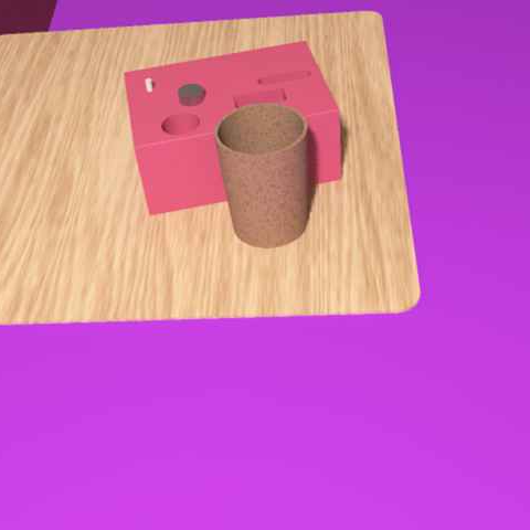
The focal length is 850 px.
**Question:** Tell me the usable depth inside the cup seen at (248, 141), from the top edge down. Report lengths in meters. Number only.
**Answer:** 0.09

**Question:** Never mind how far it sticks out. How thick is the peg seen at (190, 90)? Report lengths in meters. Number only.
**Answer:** 0.02

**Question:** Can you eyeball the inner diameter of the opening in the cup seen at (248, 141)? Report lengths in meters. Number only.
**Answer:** 0.06

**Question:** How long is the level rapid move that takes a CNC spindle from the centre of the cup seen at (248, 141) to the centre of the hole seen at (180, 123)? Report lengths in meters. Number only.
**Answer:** 0.08

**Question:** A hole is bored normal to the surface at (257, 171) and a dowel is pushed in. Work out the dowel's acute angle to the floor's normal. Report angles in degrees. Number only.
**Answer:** 88

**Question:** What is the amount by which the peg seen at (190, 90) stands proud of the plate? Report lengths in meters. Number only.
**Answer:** 0.01

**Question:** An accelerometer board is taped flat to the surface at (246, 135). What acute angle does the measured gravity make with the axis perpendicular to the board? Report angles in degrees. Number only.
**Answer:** 88

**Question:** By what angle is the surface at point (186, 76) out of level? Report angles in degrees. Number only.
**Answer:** 0

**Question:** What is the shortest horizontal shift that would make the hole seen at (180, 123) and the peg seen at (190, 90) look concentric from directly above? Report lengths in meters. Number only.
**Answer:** 0.04

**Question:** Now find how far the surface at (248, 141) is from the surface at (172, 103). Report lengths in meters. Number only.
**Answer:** 0.08

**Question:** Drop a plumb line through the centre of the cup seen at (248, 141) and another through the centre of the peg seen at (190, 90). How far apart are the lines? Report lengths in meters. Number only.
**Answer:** 0.10

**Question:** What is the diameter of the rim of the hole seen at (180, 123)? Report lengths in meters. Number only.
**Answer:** 0.03

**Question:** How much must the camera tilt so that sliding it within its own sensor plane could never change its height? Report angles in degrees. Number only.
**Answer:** 47

